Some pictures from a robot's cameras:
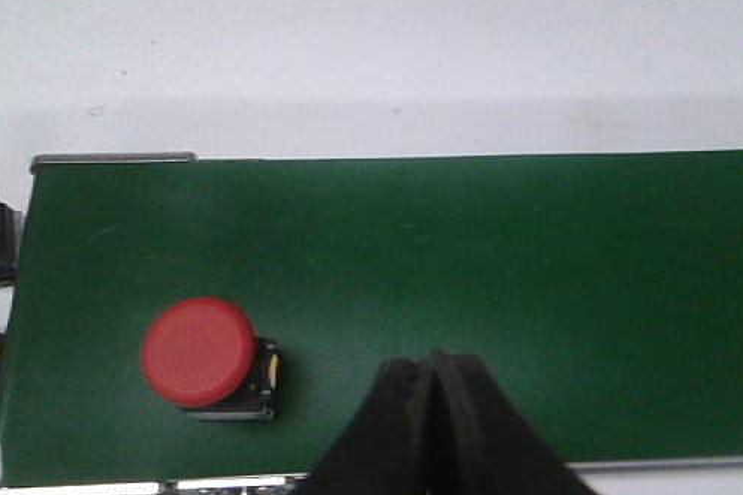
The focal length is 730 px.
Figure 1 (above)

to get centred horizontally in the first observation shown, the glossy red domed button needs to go right.
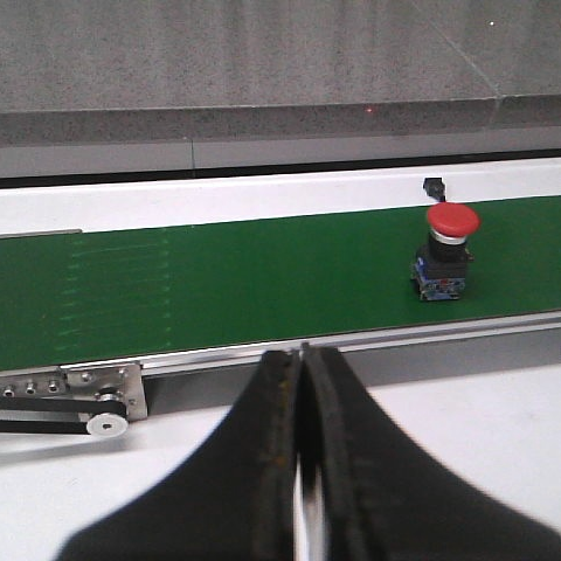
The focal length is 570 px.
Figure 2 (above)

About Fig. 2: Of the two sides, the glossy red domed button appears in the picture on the right.
